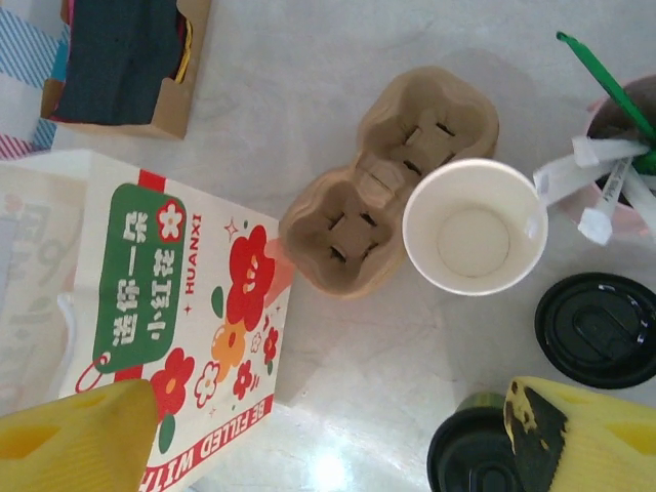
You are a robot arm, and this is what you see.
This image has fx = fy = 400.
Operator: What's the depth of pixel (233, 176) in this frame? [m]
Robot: Around 0.499m
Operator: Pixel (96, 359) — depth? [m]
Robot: Around 0.199m
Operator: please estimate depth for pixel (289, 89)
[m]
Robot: Around 0.480m
